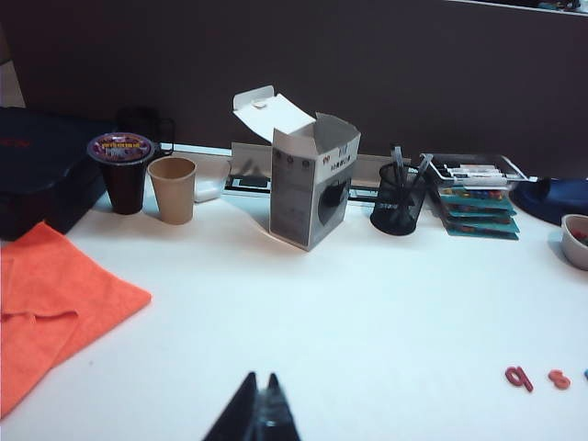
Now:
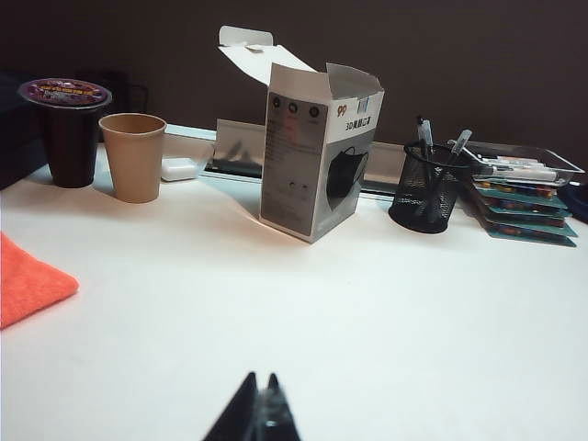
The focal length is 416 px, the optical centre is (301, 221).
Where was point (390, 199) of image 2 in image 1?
[372, 205]
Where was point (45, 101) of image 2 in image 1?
[108, 159]
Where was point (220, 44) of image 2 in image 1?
[234, 109]
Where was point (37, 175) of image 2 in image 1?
[100, 204]
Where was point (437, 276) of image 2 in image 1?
[402, 273]
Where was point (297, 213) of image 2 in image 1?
[297, 230]
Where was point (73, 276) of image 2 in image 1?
[147, 290]
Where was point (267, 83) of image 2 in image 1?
[271, 141]
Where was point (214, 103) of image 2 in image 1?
[228, 127]
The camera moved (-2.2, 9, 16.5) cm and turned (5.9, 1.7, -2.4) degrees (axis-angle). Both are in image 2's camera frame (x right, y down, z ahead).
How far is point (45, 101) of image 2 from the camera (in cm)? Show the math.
Same point in image 1: (108, 159)
Lens distortion: small
Corrected for the turn = (108, 159) rotated by (-5.9, -1.7, 2.4) degrees = (97, 193)
Shift in y = 193 - 101 = 92 px
Pixels from centre = 193 - 221 = -28 px
Depth = (focal length * move down - pixels from centre * move ahead) / shift = (416 * 9 - (-28) * 16.5) / 92 = (3744 - (-462)) / 92 = 4206 / 92 = 45.7 cm
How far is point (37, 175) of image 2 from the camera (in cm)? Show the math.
Same point in image 1: (100, 204)
Lens distortion: small
Corrected for the turn = (100, 204) rotated by (-5.9, -1.7, 2.4) degrees = (85, 238)
Shift in y = 238 - 175 = 63 px
Pixels from centre = 238 - 221 = 17 px
Depth = (focal length * move down - pixels from centre * move ahead) / shift = (416 * 9 - 17 * 16.5) / 63 = (3744 - 280.5) / 63 = 3463.5 / 63 = 55.0 cm
